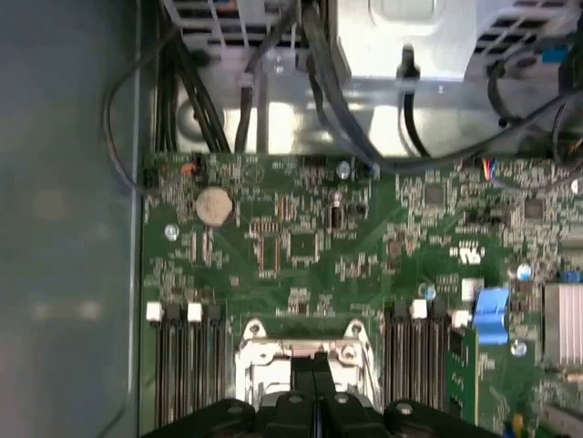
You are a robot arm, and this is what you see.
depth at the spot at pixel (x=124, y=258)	18 cm
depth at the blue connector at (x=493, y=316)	20 cm
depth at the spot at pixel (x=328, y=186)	20 cm
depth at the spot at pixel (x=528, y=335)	20 cm
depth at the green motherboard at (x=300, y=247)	20 cm
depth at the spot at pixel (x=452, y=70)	12 cm
